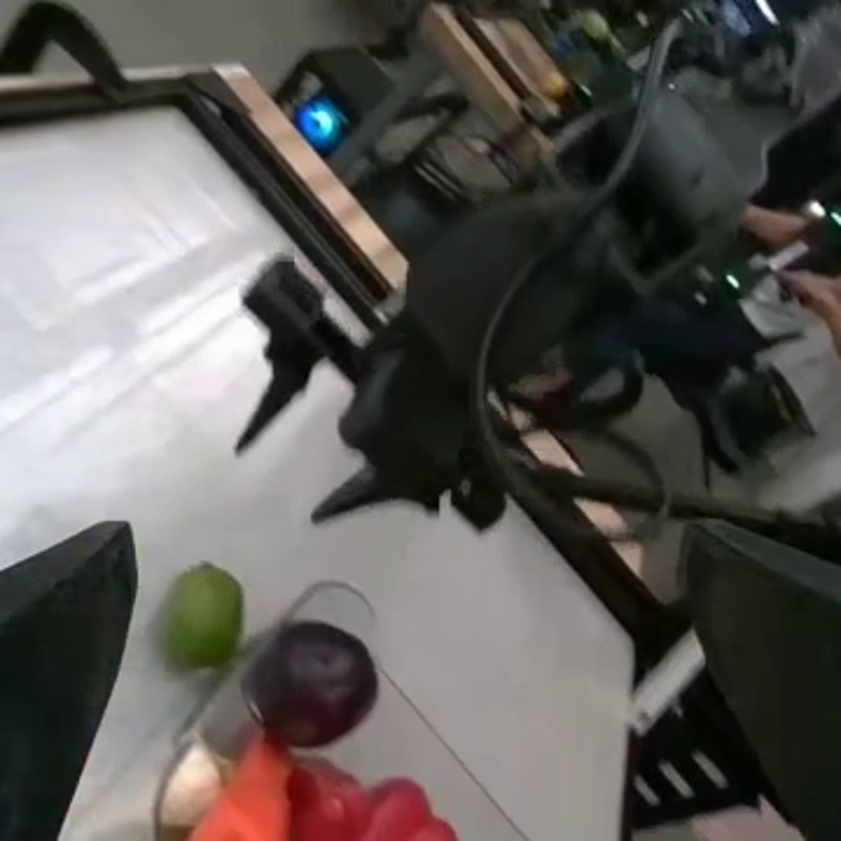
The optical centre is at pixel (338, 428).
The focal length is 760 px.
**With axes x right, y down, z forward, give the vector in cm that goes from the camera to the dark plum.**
(-1.2, 11.6, 35.3)

